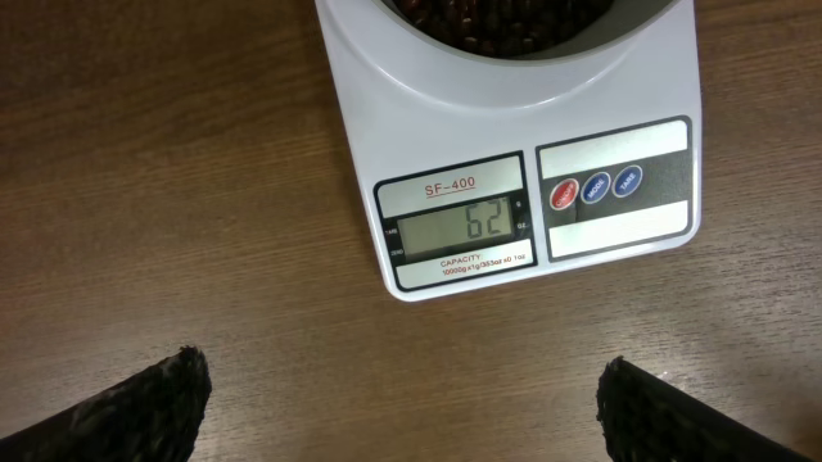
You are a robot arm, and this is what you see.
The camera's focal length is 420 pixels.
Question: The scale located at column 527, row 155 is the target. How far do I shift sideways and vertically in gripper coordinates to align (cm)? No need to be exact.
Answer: Right: 5 cm and up: 2 cm

